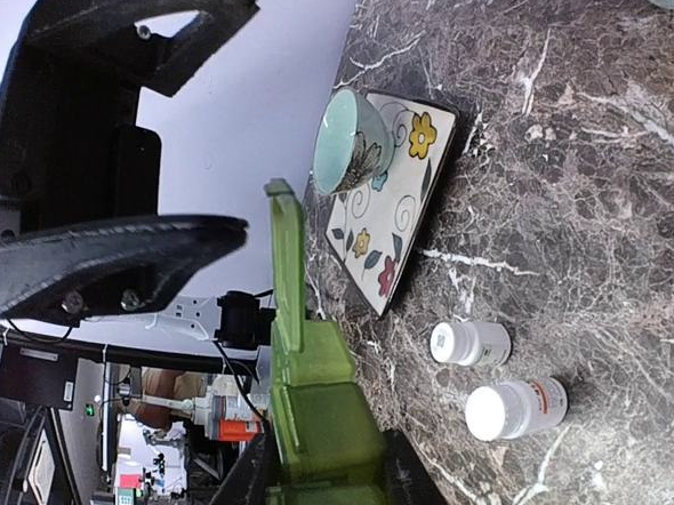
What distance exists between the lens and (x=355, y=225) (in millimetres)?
476

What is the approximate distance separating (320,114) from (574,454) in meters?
0.673

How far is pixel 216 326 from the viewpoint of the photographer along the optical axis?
1.745 feet

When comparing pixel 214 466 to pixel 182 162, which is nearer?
pixel 182 162

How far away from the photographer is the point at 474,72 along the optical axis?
308mm

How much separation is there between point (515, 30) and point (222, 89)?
1.764ft

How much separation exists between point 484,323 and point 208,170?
0.600 m

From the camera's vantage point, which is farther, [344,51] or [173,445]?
[173,445]

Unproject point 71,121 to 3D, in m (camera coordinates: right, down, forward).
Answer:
(-0.092, -0.045, 0.109)

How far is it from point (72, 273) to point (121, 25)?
0.228 ft

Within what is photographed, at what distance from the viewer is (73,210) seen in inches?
4.39

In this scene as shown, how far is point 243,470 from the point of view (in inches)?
2.83

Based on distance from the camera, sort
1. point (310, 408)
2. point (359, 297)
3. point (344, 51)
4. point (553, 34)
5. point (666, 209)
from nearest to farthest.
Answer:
point (310, 408) → point (666, 209) → point (553, 34) → point (359, 297) → point (344, 51)

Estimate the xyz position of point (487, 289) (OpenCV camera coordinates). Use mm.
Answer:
(110, 27, 272)

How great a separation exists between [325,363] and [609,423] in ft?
0.573

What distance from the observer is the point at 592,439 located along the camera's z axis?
0.169 metres

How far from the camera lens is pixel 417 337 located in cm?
34.3

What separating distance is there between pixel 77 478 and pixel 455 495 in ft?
21.214

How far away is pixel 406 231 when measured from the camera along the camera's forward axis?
364mm

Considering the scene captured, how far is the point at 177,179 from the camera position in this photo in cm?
68.7

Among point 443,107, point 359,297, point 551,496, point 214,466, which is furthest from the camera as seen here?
point 214,466

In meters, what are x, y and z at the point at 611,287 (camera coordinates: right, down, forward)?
(0.150, 0.019, 0.178)
